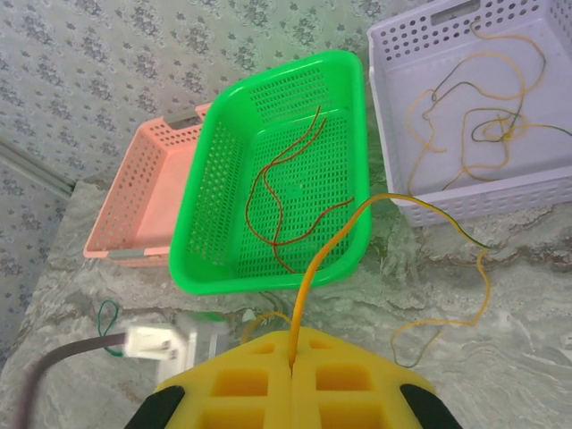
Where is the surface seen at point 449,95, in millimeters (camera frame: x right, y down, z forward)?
(239, -177, 512)

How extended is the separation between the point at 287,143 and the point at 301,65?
0.417 ft

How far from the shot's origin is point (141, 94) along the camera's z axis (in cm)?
68.8

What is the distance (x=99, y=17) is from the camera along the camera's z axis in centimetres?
56.3

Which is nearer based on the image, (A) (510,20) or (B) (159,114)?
(A) (510,20)

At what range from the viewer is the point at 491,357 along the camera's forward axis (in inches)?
13.37

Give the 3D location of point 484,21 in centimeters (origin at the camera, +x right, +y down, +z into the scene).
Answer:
(29.7, -29.1, 52.0)

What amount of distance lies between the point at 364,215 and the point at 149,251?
315 millimetres

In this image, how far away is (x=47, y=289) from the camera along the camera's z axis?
0.705m

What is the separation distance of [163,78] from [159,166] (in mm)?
177

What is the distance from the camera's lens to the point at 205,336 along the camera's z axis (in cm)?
21.3

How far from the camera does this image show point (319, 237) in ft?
1.601

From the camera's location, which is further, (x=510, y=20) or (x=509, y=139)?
(x=510, y=20)

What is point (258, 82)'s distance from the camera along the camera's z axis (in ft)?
1.907

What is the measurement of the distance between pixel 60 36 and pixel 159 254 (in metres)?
0.423

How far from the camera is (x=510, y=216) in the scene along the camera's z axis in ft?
1.301

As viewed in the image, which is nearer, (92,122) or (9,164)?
(92,122)

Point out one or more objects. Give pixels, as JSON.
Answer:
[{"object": "dark green strand", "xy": [465, 234]}]
